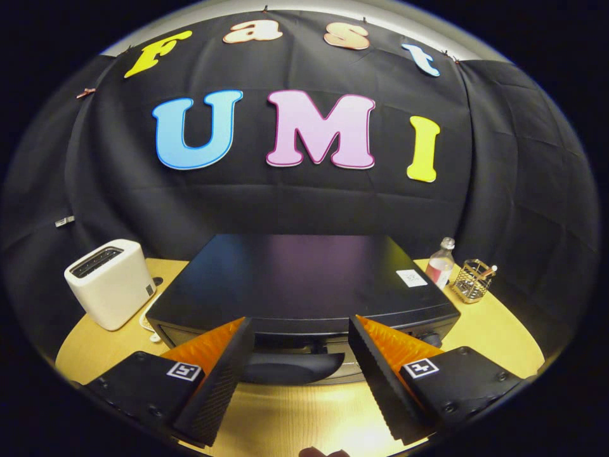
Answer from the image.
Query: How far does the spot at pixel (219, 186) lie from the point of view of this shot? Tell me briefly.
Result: Depth: 62.4 cm.
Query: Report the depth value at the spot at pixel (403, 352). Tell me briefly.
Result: Depth: 7.9 cm.
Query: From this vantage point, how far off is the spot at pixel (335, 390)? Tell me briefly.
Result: It's about 22.2 cm away.
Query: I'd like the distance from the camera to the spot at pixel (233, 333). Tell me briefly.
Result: Looks like 10.9 cm.
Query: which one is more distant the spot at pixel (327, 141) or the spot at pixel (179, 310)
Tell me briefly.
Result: The spot at pixel (327, 141).
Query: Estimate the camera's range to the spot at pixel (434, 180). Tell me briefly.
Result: Looks like 73.3 cm.
